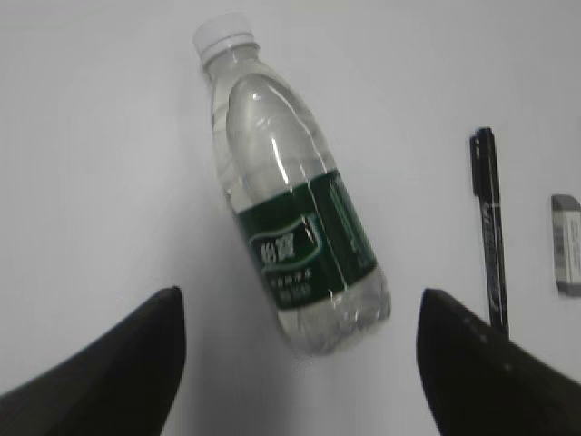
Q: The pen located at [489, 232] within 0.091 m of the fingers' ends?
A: no
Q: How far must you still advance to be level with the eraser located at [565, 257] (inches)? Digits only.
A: 6.3
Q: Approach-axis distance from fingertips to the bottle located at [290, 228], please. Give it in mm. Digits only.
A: 94
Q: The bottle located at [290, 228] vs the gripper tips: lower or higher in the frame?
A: higher
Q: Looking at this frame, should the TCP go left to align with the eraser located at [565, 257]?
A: no
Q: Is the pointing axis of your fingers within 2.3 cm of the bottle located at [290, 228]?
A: yes
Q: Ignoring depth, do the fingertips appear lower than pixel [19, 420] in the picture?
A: no
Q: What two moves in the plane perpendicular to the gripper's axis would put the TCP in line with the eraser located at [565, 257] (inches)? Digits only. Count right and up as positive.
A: [6.8, -2.4]
